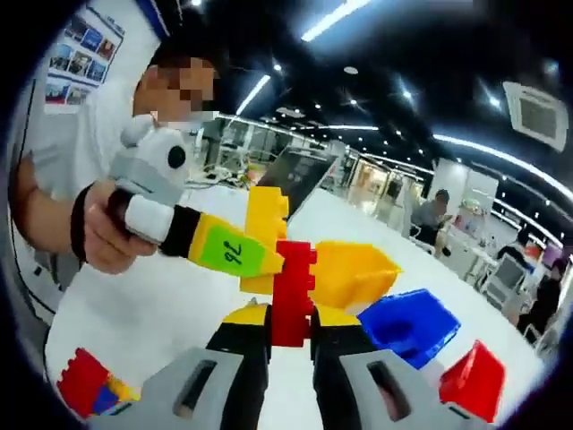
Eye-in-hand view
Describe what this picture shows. In a fisheye view of an office, a person holds a gray and white device over a white table with toy bricks and colorful bins, while other people sit in the background.
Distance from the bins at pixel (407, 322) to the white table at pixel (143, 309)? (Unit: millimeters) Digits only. 401
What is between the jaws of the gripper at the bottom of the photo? A red toy brick
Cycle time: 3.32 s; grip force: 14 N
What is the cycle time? The cycle time is 3.32 s.
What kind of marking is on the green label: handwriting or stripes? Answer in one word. Handwriting
